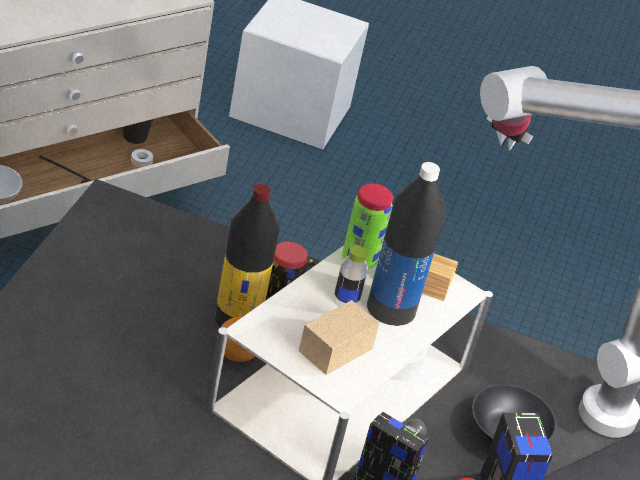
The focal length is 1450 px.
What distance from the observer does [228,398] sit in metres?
2.558

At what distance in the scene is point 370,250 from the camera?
2.566 m

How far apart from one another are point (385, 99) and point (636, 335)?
2.138 m

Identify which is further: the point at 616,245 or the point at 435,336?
the point at 616,245

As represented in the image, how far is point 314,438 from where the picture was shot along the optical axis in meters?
2.520

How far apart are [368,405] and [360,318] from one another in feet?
0.853

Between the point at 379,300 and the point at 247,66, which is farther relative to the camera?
the point at 247,66

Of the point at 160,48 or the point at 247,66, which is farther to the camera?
the point at 247,66

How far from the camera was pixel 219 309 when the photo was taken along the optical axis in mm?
2685

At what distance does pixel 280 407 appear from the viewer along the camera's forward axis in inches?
100.90

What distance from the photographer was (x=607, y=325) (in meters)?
3.902

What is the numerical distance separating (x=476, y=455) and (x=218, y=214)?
158.2 centimetres

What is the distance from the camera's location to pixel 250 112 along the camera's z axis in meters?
4.297

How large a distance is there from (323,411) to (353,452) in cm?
10.3

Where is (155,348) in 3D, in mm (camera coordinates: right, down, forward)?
(-298, 197, 2629)

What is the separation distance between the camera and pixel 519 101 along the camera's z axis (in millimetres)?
2490

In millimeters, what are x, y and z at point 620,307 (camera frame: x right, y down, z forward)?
(823, 185, 3970)
